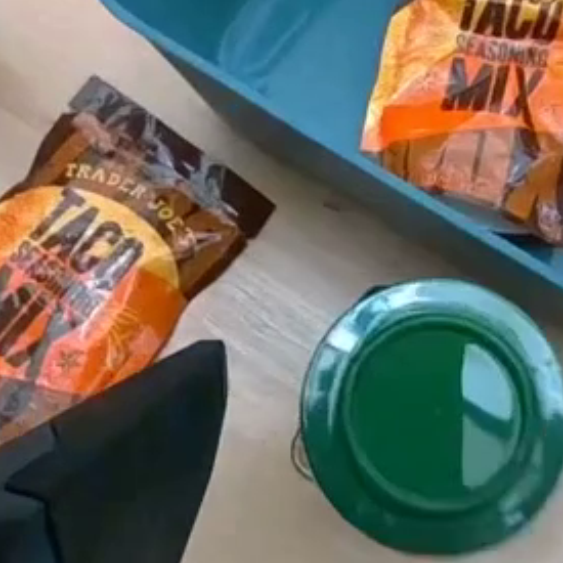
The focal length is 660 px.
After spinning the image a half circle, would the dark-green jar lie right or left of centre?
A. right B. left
B. left

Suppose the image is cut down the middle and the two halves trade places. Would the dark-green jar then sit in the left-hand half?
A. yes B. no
A. yes

